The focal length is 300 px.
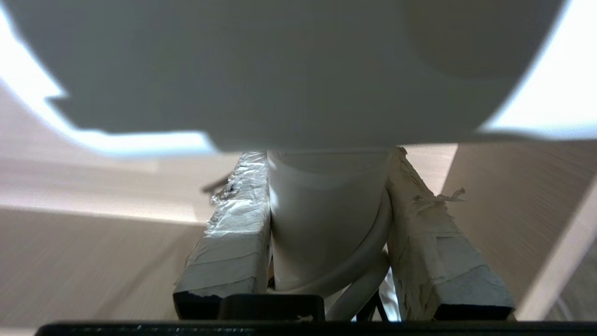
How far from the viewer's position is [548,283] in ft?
0.524

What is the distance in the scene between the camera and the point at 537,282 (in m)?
0.161

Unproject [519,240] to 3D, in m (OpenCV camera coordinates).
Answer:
(0.127, 0.040, 0.172)

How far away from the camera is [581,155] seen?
0.143 metres

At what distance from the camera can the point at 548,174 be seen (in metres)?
0.158

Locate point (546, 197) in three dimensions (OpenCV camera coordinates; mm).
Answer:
(132, 14, 158)

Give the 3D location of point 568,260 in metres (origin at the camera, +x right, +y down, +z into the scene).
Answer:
(0.139, 0.046, 0.153)

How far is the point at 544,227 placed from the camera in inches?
6.21

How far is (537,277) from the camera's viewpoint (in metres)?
0.160

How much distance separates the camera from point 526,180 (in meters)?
0.171

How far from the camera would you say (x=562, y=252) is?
5.93 inches

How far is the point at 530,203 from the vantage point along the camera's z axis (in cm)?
16.7
